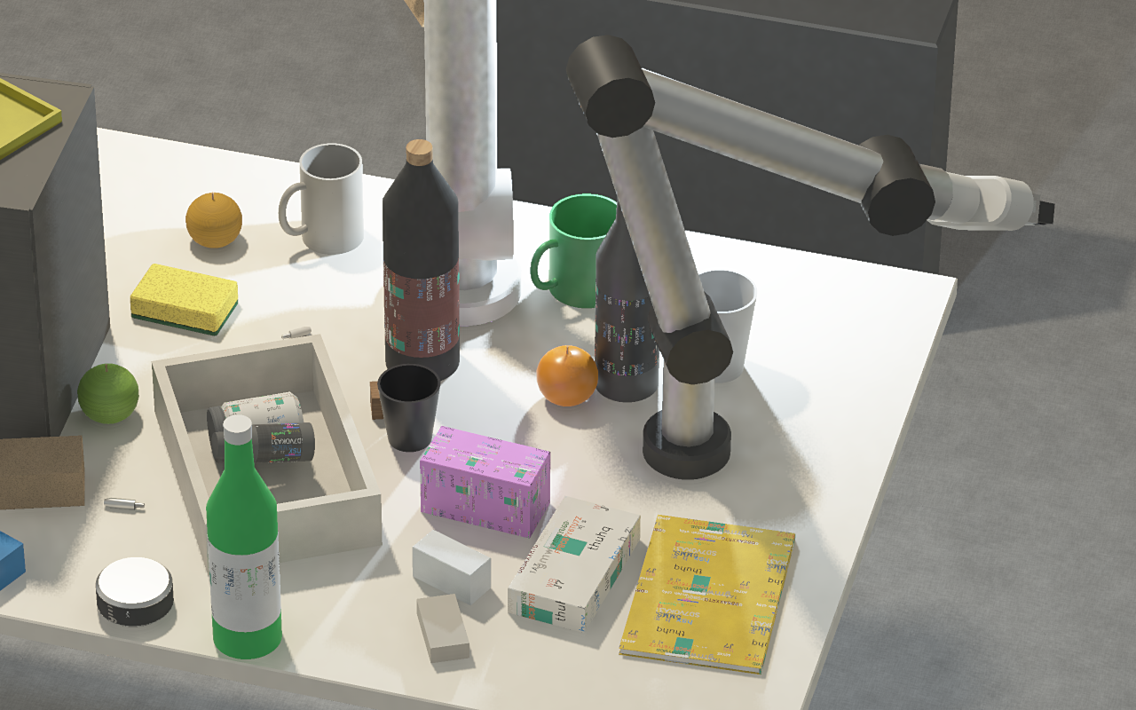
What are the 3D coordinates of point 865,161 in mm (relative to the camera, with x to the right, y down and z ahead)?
(325, -211, 5034)

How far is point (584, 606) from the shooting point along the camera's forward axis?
505.2 cm

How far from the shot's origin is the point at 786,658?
5.043 metres

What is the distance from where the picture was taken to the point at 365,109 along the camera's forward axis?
286.07 inches

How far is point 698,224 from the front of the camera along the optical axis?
680.2 cm

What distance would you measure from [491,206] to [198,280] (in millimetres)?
371

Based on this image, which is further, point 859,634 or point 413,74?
point 413,74

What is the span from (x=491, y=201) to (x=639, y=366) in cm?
27.0

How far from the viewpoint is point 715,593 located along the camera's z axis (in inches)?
201.28

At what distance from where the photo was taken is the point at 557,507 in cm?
518.5

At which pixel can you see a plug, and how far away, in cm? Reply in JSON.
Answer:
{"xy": [122, 503], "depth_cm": 522.5}

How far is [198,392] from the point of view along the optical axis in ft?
17.568

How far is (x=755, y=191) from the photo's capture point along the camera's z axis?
6736 millimetres

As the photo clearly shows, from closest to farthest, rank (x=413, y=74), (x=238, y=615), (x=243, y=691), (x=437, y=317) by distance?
(x=238, y=615) < (x=437, y=317) < (x=243, y=691) < (x=413, y=74)

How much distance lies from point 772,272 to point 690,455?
0.408 meters

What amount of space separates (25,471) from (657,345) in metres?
0.748

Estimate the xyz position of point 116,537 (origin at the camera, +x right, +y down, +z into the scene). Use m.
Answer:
(-0.508, 0.205, 5.194)

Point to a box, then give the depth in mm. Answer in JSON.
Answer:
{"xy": [573, 564], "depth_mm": 5108}

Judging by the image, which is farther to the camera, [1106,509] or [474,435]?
[1106,509]
